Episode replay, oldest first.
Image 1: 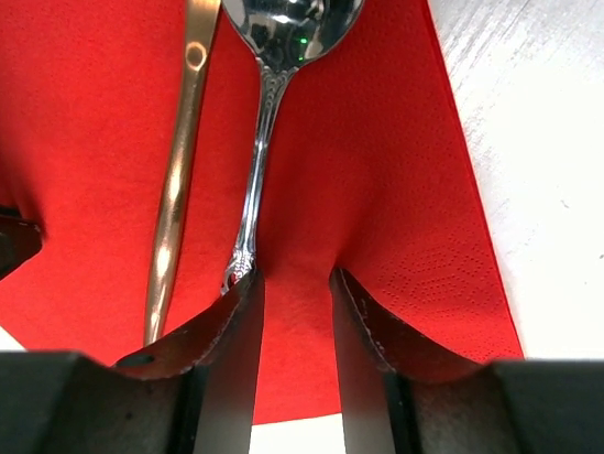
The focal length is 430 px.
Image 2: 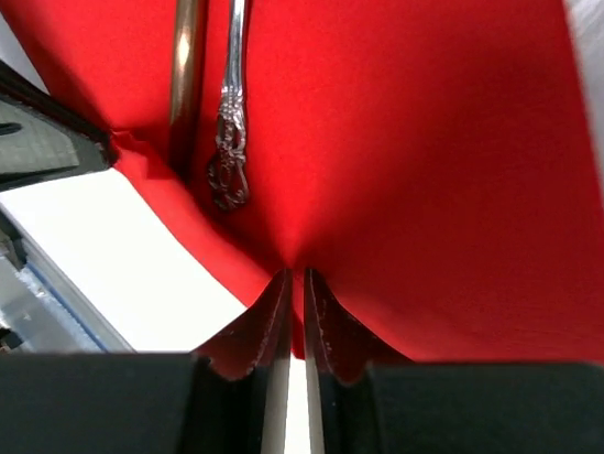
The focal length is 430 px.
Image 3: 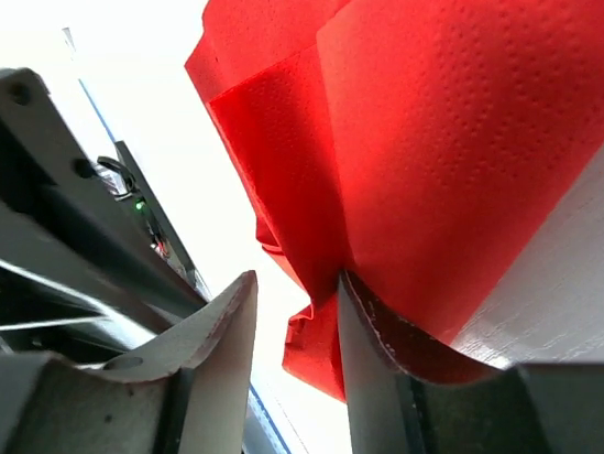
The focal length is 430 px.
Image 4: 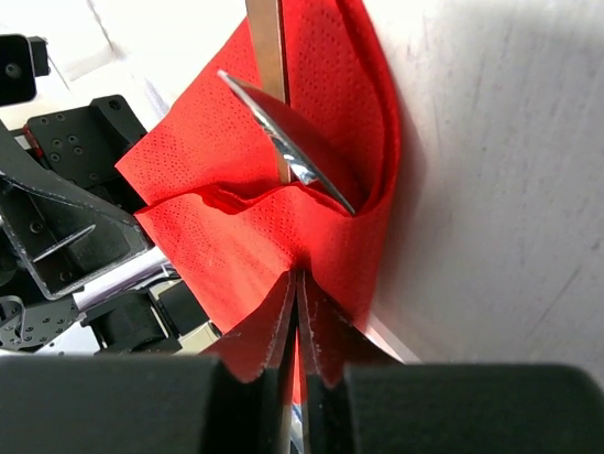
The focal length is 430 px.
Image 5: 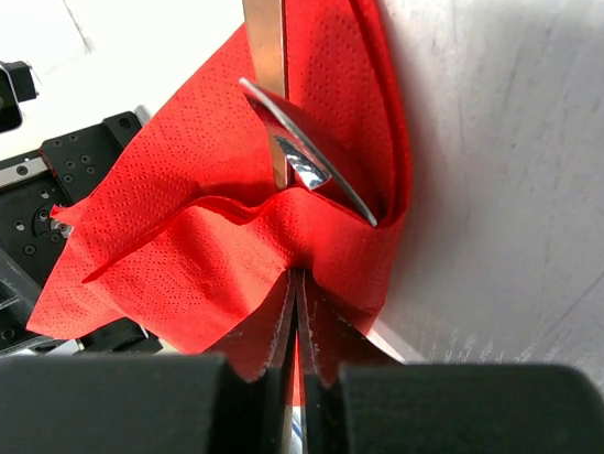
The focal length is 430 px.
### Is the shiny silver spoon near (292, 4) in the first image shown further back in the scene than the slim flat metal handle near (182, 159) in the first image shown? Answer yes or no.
no

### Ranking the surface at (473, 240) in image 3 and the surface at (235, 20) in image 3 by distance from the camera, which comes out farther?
surface at (235, 20) in image 3

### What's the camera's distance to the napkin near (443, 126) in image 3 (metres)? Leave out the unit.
0.092

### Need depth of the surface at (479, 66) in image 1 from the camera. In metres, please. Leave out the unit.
0.112

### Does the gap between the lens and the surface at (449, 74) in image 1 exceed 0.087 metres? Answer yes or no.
yes

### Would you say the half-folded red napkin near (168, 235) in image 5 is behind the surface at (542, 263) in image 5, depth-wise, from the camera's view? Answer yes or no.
yes

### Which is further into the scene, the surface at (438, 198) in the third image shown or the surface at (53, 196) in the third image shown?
surface at (53, 196) in the third image shown

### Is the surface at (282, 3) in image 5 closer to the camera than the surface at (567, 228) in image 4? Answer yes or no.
no

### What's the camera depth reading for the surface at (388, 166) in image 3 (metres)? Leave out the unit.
0.107

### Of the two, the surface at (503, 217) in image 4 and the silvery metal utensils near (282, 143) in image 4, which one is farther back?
silvery metal utensils near (282, 143) in image 4

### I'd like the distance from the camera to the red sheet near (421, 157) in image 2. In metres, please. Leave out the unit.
0.105

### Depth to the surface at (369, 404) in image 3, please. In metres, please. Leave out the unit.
0.086

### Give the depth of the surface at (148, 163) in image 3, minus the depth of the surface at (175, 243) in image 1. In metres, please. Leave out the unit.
0.249

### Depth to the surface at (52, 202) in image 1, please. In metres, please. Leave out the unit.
0.154

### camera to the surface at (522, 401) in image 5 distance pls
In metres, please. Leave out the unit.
0.031

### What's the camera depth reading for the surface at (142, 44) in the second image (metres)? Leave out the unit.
0.148

